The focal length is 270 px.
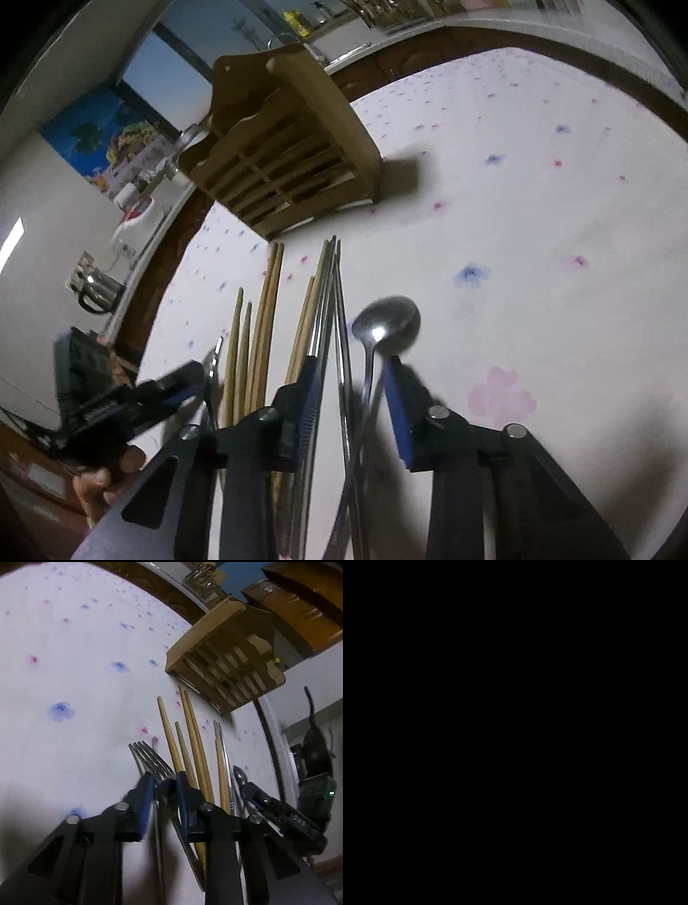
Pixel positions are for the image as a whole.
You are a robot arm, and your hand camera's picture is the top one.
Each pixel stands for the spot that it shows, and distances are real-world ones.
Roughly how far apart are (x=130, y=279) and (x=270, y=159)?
126.7cm

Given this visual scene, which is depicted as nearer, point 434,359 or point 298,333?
point 434,359

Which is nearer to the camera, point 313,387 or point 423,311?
point 313,387

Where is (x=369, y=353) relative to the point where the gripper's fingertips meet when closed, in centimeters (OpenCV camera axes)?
(0.9, -0.6, 0.8)

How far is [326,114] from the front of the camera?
159 mm

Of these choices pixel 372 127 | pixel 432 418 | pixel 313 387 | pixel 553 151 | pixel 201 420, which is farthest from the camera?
pixel 372 127

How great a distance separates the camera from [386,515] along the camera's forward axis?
0.291 feet

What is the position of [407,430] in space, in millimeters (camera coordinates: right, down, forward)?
(18, 43, 75)

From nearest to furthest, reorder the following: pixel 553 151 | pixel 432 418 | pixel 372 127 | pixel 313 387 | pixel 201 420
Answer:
pixel 432 418 → pixel 313 387 → pixel 553 151 → pixel 201 420 → pixel 372 127

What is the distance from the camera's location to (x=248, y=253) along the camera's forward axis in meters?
0.296

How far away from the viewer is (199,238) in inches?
19.67

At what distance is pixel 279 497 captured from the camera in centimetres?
11.5

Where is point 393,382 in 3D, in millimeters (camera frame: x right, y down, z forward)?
(17, 34, 100)

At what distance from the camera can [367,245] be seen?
18.5 cm

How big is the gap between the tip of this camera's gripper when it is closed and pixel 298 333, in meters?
0.061

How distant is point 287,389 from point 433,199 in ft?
0.499

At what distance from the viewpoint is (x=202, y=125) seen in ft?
4.910

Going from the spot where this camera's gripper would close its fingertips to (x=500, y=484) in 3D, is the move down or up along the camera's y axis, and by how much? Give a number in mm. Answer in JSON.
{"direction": "down", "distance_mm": 17}

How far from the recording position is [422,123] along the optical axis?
235 millimetres

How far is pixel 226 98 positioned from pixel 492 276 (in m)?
0.274

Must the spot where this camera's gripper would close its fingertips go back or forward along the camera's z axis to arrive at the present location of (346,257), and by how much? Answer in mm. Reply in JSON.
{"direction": "forward", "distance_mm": 61}

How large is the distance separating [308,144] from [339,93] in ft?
0.221

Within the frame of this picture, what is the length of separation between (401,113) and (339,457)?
362 millimetres

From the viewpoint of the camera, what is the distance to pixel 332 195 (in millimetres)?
214

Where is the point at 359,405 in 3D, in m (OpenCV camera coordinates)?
(0.005, 0.056, 0.128)

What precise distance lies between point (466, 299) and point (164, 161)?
7.487 feet

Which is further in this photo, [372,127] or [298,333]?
[372,127]
